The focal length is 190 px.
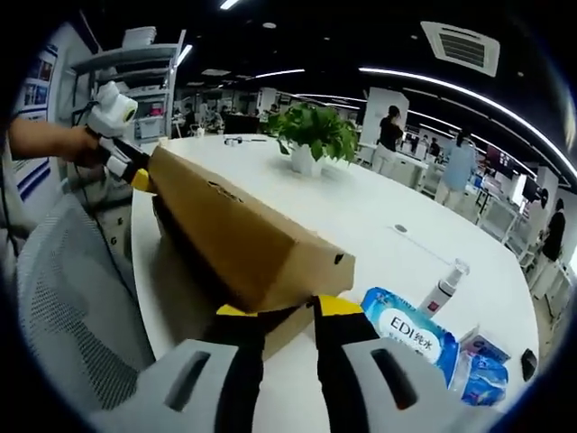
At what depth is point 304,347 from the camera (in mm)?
185

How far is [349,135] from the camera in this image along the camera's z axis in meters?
0.653

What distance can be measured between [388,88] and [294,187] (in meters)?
5.915

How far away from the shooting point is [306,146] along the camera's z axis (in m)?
0.692

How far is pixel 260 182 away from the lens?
622 millimetres

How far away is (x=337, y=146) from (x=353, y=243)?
16.62 inches

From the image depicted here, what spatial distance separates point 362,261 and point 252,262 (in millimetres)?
312

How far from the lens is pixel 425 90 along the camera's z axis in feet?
10.429

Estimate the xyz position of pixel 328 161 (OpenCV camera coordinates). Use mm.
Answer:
(225, -296, 1056)

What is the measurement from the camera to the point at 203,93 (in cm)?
511.1

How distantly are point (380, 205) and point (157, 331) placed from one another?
0.679m

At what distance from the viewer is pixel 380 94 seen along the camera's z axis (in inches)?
173.17

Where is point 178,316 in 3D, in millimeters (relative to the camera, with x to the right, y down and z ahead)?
(-143, 132, 187)

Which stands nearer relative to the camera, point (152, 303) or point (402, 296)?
point (152, 303)

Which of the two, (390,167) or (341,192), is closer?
(341,192)

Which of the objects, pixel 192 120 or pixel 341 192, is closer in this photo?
pixel 341 192

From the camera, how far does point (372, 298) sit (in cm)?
21.9
